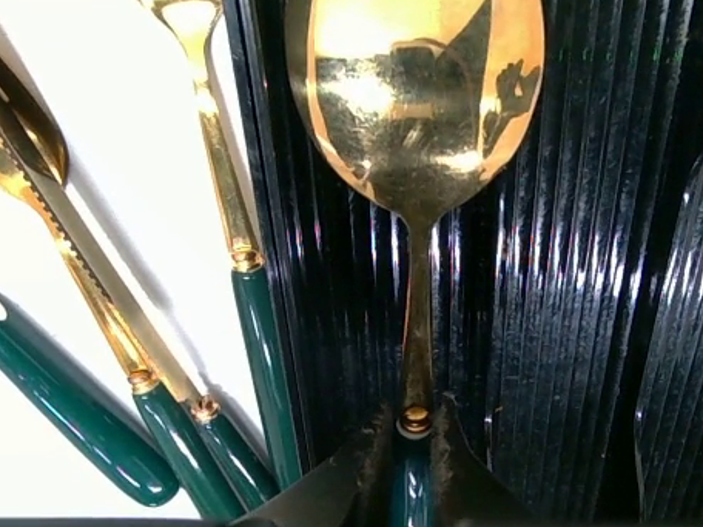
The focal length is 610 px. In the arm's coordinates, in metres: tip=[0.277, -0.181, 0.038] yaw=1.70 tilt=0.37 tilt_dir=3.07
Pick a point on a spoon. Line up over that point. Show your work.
Spoon: pixel (415, 63)
Spot straight below the gripper: (413, 407)
Error right in the picture ≈ 0.001 m
Error up in the picture ≈ 0.079 m
Picture right, in the arm's axes = (cos(yaw), sin(yaw)) = (cos(1.70), sin(1.70)) = (-0.129, 0.992)
Picture up, in the arm's axes = (-sin(yaw), cos(yaw)) = (-0.992, -0.129)
Move = error right * picture right + error up * picture up = 0.001 * (-0.129, 0.992) + 0.079 * (-0.992, -0.129) = (-0.078, -0.009) m
Target = tip + move = (0.277, -0.181) + (-0.078, -0.009) = (0.199, -0.190) m
Length of the move = sqrt((-0.078)^2 + (-0.009)^2) = 0.079 m
Already lined up (within 0.02 m)? 0.079 >= 0.02, so no
